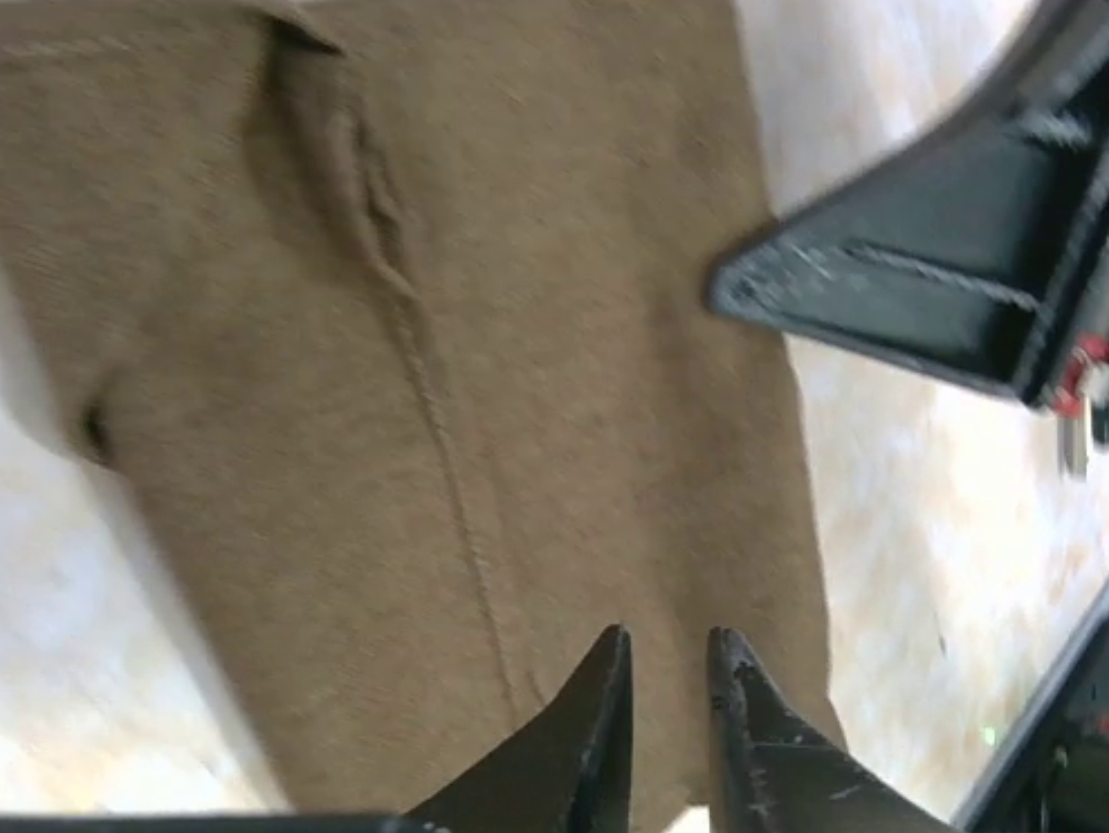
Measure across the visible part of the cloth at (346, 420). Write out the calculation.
True size ≈ 17.4 cm
Edge pixels: (96, 458), (784, 354)
Size in the image = √((784 - 96)² + (458 - 354)²) = 696 px
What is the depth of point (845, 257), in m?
0.24
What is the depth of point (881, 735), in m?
0.40
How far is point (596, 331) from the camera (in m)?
0.25
